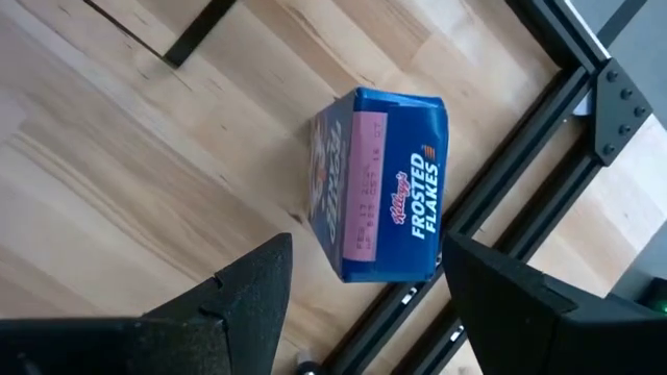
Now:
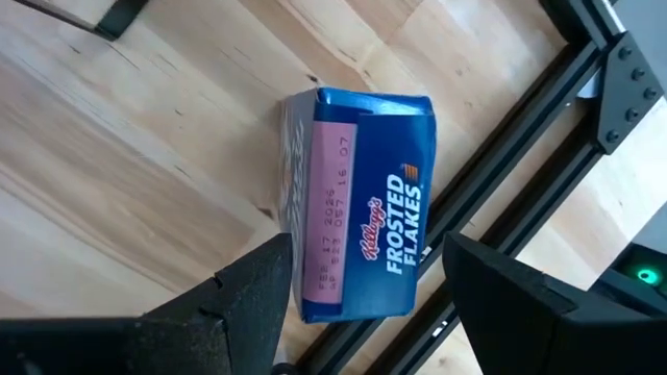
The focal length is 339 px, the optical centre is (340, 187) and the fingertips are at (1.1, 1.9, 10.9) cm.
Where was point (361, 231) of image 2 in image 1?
[391, 199]
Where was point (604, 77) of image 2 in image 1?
[596, 97]
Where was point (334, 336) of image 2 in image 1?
[355, 339]
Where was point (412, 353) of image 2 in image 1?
[431, 358]
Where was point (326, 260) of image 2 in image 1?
[363, 224]
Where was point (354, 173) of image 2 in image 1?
[385, 151]
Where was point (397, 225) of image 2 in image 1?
[419, 196]
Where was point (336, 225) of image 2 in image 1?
[371, 193]
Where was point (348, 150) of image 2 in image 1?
[381, 133]
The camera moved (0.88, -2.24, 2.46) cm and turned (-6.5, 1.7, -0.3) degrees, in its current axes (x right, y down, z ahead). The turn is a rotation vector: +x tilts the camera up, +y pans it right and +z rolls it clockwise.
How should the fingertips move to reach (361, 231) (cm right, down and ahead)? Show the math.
In image 1: (391, 199)
Lens distortion: small
Corrected for the turn = (391, 199) rotated by (6.5, -1.7, 0.3) degrees = (381, 161)
Parallax in y = 161 − 231 = -70 px
Pixels from centre = 161 − 187 = -26 px
Depth = (focal length × move down − pixels from centre × move ahead) / parallax = (339 × (-2.24) − (-26) × 2.46) / (-70) = (-759.36 − (-63.96)) / (-70) = -695.4 / (-70) = 9.9 cm
Right of the camera = (x − centre x) × depth / focal length = (361 − 340) × 9.9 / 339 = 0.6 cm
Down from the camera = (y − centre y) × depth / focal length = (231 − 187) × 9.9 / 339 = 1.3 cm
Offset = (right, down, depth) − fingertips = (0.6, 1.3, 9.9) − (1.1, 1.9, 10.9) = (-0.5, -0.6, -1.0) cm
Would closing now pinch that exact spot? yes
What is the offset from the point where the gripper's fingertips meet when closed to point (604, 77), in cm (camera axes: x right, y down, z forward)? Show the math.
In image 1: (596, 97)
Lens distortion: small
Corrected for the turn = (596, 97) rotated by (6.5, -1.7, 0.3) degrees = (590, 58)
Parallax in y = 58 − 77 = -19 px
Pixels from centre = 58 − 187 = -129 px
Depth = (focal length × move down − pixels from centre × move ahead) / parallax = (339 × (-2.24) − (-129) × 2.46) / (-19) = (-759.36 − (-317.34)) / (-19) = -442.02 / (-19) = 23.3 cm
Right of the camera ≈ 18.5 cm
Down from the camera ≈ -7.7 cm
Offset = (right, down, depth) − fingertips = (18.5, -7.7, 23.3) − (1.1, 1.9, 10.9) = (17.4, -9.6, 12.4) cm
Would closing now pinch that exact spot? no
